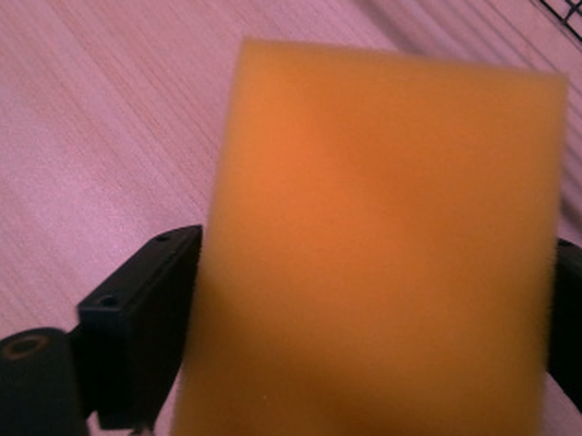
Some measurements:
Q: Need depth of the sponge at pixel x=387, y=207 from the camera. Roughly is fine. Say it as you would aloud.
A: three inches
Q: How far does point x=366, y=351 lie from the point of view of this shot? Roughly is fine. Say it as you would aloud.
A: three inches
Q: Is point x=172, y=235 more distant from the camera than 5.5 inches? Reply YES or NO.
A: NO
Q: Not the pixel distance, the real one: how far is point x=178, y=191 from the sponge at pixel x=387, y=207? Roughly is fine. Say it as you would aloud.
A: three inches
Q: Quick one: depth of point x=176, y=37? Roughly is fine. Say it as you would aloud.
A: five inches
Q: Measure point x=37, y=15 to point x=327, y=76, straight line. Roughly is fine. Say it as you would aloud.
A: four inches
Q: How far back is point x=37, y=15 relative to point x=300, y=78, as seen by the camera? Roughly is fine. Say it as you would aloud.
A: two inches
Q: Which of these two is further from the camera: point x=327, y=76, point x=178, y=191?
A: point x=178, y=191
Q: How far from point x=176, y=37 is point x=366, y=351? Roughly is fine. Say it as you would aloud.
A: four inches
